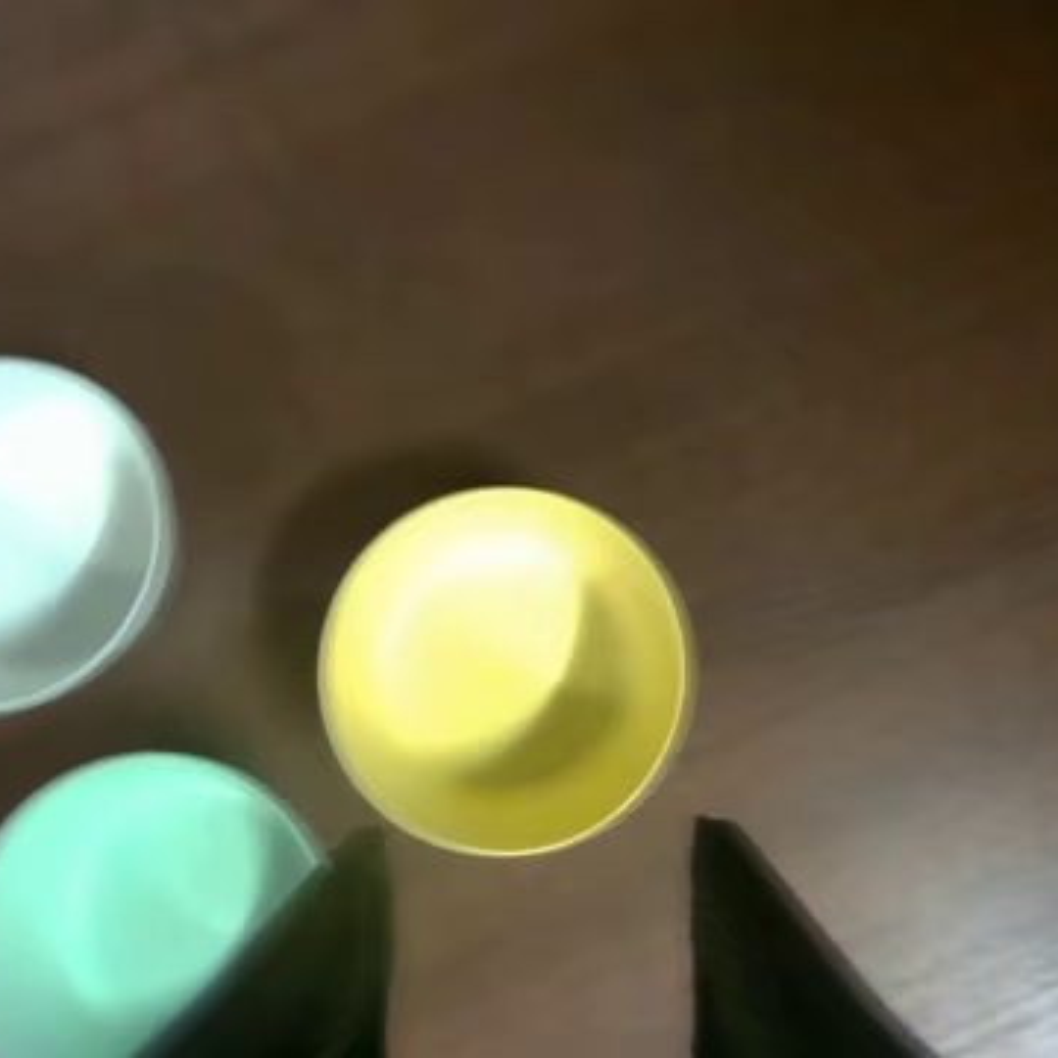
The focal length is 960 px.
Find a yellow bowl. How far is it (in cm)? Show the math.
Position in the image: (504, 656)
Edges: (321, 671), (692, 671)
Apparent span = 692 - 321 = 371 px
Actual span: about 12.9 cm
Distance = focal length * actual span / apparent span = 960 * 12.9 / 371 = 33.4 cm
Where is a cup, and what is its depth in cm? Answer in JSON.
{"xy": [151, 853], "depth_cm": 34.4}
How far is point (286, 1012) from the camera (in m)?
0.061
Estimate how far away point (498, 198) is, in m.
0.390
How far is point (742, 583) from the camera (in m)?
0.366
